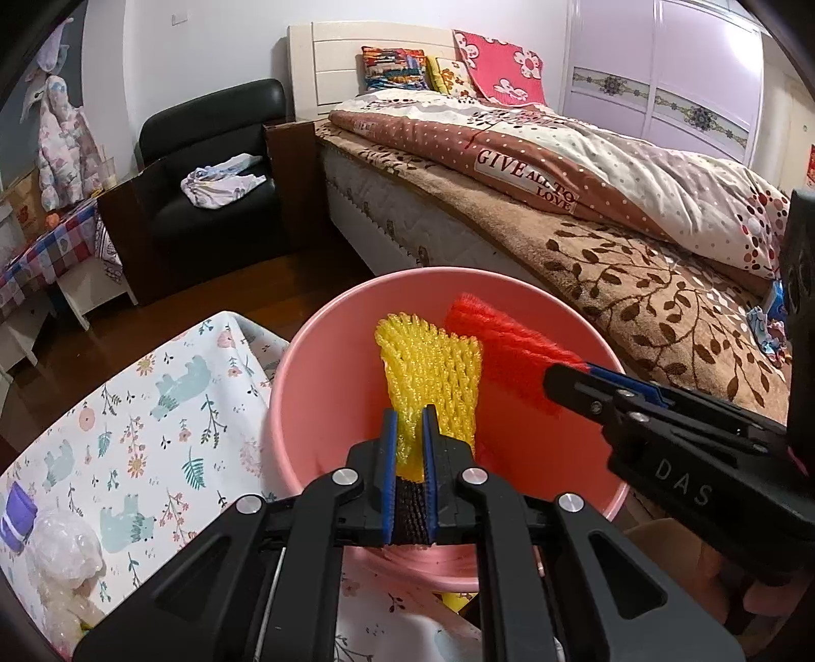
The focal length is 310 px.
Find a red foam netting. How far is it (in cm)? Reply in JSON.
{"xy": [502, 357], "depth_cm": 16.3}
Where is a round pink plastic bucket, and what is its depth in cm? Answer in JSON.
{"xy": [306, 387], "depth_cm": 18.8}
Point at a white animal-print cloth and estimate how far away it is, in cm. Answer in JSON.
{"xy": [153, 408], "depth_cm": 18.3}
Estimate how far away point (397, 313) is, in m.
0.251
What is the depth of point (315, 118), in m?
1.314
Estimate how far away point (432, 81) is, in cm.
134.0
